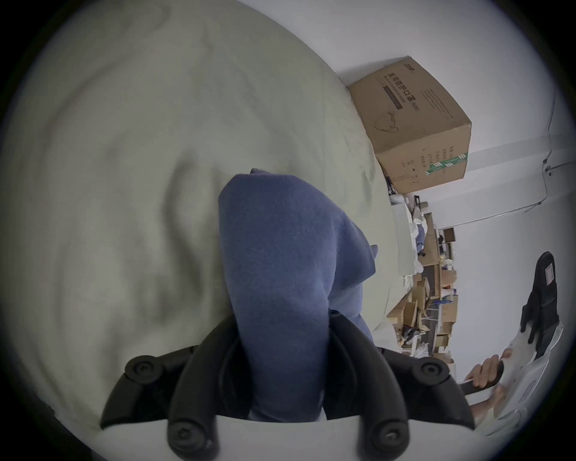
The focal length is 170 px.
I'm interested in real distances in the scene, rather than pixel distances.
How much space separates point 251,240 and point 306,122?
10.42 inches

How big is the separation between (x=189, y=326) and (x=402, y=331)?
54.08 inches

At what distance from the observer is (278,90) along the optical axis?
21.7cm

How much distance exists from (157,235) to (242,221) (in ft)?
0.205

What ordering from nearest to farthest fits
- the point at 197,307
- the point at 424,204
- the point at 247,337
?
the point at 247,337 → the point at 197,307 → the point at 424,204

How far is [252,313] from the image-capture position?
0.071 meters

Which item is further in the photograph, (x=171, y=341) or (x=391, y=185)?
(x=391, y=185)

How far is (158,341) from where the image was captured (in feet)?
0.236

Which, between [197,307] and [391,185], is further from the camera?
[391,185]

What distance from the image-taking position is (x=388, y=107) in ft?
1.956

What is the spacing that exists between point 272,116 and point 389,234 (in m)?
0.489

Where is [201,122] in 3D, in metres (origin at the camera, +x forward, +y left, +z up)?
(0.121, 0.078, 0.098)

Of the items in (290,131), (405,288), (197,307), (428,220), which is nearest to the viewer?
(197,307)

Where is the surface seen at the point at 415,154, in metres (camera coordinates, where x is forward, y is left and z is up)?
(0.582, -0.574, 0.350)

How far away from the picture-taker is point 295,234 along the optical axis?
0.260ft

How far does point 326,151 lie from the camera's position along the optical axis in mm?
277

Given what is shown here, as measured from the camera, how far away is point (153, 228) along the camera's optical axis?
86 mm

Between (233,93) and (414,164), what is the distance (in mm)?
864

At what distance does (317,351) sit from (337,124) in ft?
1.478

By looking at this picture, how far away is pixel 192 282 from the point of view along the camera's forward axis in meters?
0.098

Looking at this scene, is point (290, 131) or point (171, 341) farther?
point (290, 131)

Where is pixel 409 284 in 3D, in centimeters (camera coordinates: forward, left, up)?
(68.3, -60.1, -26.5)

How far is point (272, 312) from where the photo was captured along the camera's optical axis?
70 mm
